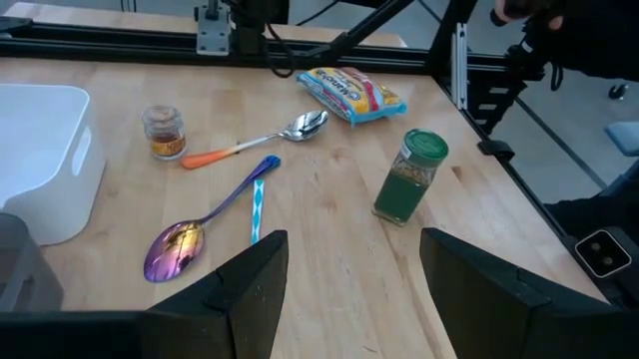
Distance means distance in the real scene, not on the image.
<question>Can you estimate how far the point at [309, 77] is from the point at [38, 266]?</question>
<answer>39.9 centimetres.</answer>
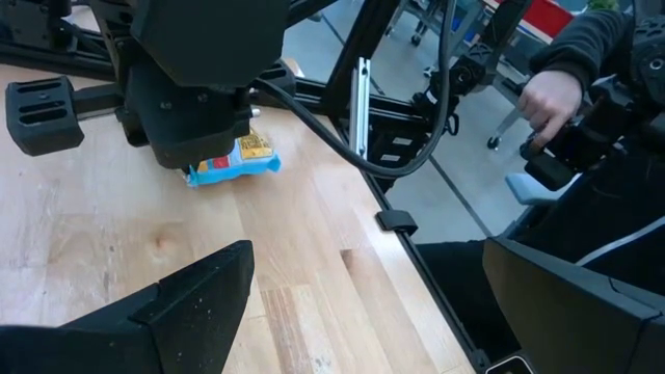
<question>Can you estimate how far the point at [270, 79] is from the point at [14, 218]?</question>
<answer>20.8 centimetres.</answer>
